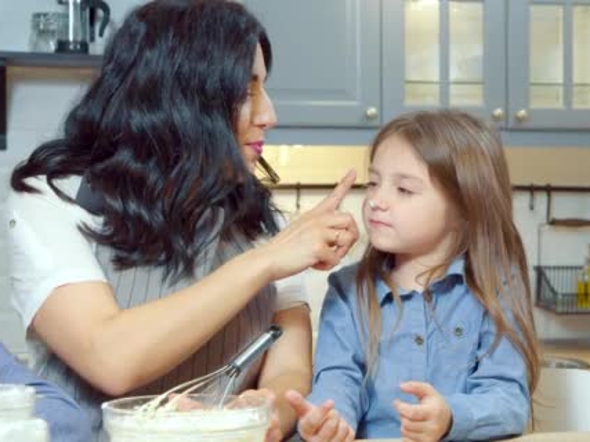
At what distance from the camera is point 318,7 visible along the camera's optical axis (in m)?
3.04

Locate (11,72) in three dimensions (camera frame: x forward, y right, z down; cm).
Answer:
(315, -77, -41)

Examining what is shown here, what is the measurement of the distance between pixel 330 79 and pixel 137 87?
1.42 m

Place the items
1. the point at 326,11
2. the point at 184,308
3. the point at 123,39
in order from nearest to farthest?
the point at 184,308 < the point at 123,39 < the point at 326,11

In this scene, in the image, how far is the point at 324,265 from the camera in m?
1.53

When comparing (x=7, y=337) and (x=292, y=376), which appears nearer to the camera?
(x=292, y=376)

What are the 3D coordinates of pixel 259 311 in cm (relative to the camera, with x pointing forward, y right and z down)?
(166, -5, 13)

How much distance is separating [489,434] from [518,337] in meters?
0.22

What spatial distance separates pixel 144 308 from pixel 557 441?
533 mm

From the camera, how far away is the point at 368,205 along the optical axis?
184 cm

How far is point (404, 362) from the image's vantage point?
5.76 ft

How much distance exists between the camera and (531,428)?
1.82m

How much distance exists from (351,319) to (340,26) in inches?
55.7

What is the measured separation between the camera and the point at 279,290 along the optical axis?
5.63 ft

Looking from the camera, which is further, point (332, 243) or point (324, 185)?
point (324, 185)

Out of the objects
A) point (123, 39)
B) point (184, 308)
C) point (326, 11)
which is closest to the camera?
point (184, 308)

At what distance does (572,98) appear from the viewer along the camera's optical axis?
3.16 m

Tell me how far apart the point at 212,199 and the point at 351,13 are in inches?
59.8

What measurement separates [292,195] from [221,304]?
1.97 metres

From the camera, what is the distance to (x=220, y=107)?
1.66 m

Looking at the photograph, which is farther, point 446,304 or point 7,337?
point 7,337

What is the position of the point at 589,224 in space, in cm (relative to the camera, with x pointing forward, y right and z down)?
(351, 91, 1)

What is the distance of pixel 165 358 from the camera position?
144 centimetres
